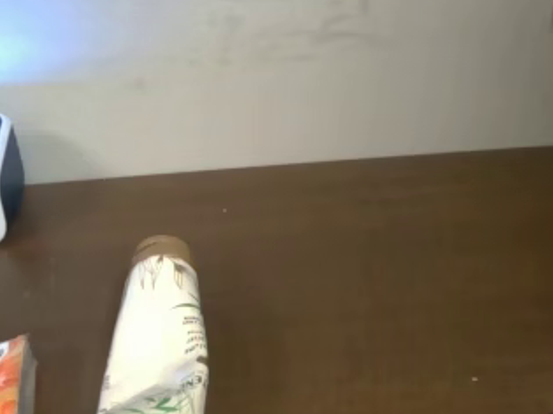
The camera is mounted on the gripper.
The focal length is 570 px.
Q: Not the pixel distance, the real one: how far is point [222, 190] from point [522, 402]?
[1] 50.5 centimetres [2] 17.1 centimetres [3] 24.5 centimetres [4] 35.2 centimetres
A: 4
Q: please estimate depth for point [222, 190]
[1] 16.2 centimetres [2] 24.9 centimetres [3] 38.2 centimetres [4] 58.5 centimetres
A: 4
Q: Which object, point [522, 402] or point [171, 34], has more distance to the camera?
[1] point [171, 34] [2] point [522, 402]
A: 1
Q: What depth does the camera see point [250, 92] at?
[1] 14.8 centimetres [2] 23.6 centimetres [3] 60.1 centimetres [4] 37.7 centimetres
A: 3
Q: In this picture, how far from the camera is point [165, 25]?
[1] 106.4 centimetres [2] 56.3 centimetres
A: 2
Q: Point [250, 92] is how far from point [351, 200]?
[1] 15.9 centimetres [2] 75.4 centimetres [3] 34.7 centimetres [4] 163.8 centimetres
A: 1
Q: From where this photo was taken, how far away is point [351, 200]?
[1] 93.2 centimetres [2] 55.2 centimetres
A: 2
Q: Depth to point [304, 193], please.
[1] 56.8 centimetres [2] 114.2 centimetres
A: 1
